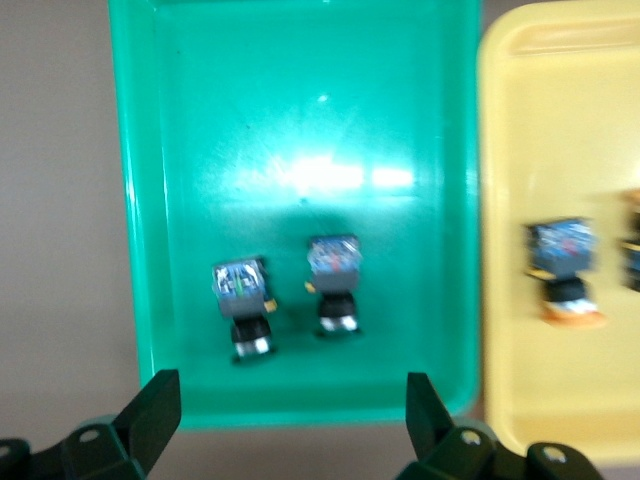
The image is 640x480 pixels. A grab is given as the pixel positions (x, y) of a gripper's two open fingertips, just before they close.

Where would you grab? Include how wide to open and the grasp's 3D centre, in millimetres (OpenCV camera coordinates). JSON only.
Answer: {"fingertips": [[292, 381], [294, 426]], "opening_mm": 38, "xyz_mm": [-23, 130, 307]}

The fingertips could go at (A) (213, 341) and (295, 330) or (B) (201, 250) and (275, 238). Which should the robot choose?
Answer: A

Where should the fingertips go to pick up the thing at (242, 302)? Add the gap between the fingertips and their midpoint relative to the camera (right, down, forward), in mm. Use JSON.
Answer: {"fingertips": [[216, 314], [288, 300]], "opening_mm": 57, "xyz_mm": [-54, 50, 296]}

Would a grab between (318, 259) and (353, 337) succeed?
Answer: No

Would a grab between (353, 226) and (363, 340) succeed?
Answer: Yes

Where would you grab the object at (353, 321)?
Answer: [[295, 291], [370, 286]]

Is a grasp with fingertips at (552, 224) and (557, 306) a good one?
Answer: No

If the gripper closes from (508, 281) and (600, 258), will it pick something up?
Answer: Yes

